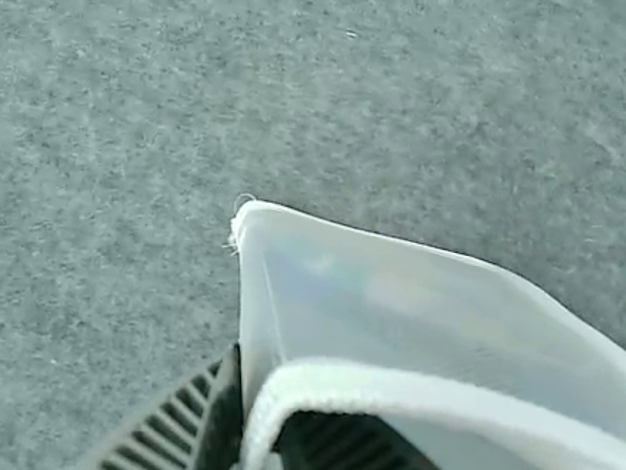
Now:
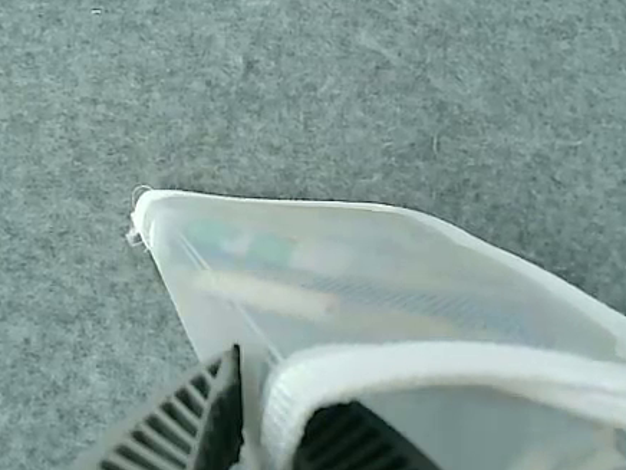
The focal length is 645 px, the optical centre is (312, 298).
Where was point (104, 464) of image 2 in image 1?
on the gripper
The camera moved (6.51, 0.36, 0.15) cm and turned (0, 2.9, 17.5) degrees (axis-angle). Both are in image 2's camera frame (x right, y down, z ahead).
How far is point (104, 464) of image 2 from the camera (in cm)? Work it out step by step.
Match in image 1: it moves with the camera, so can't triangulate
Estimated depth ≈ 9.8 cm
